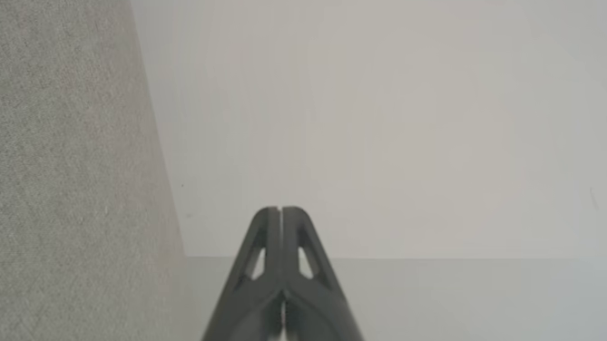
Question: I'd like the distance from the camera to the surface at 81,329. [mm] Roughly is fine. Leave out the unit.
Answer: 248

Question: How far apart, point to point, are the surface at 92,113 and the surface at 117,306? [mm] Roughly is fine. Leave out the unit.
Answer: 133

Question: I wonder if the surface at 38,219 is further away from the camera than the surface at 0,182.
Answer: yes

